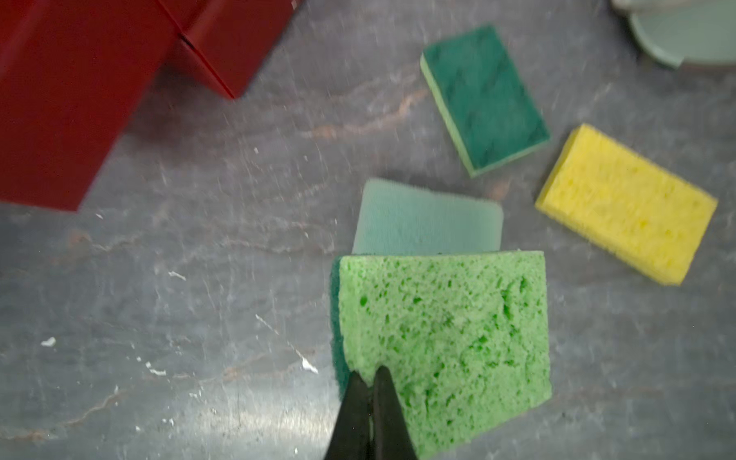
estimated depth of the grey stone-look tabletop located at column 154, row 320 ... 23.6 centimetres
the yellow sponge located at column 626, row 204 camera depth ... 22.3 centimetres
camera range to the bright green cellulose sponge located at column 447, row 337 ... 10.6 centimetres
camera depth of the point at column 687, row 390 ... 21.8 centimetres
the pale teal foam sponge located at column 426, row 223 depth value ... 21.3 centimetres
distance the yellow sponge located at column 626, row 204 to the grey stone-look tabletop located at column 154, row 320 ... 40.5 centimetres
the point at column 77, row 278 camera range ... 24.3 centimetres
the point at column 454, row 380 or the point at column 107, row 342 in front ... The point at column 454, row 380
